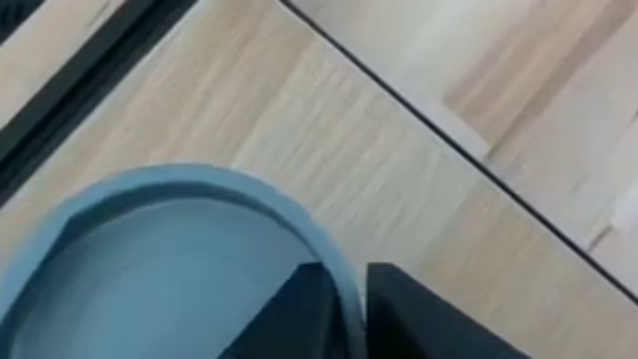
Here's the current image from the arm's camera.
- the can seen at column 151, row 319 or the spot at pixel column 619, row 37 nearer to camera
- The can seen at column 151, row 319.
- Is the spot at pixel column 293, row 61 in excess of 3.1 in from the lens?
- Yes
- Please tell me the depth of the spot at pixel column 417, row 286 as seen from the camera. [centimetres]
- Its depth is about 9.9 cm.
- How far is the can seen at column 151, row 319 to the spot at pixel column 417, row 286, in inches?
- Looks like 1.7 in.
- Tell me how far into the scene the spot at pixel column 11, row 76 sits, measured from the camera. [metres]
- 0.212 m from the camera.
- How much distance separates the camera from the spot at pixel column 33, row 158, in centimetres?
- I'd estimate 18.0 cm.
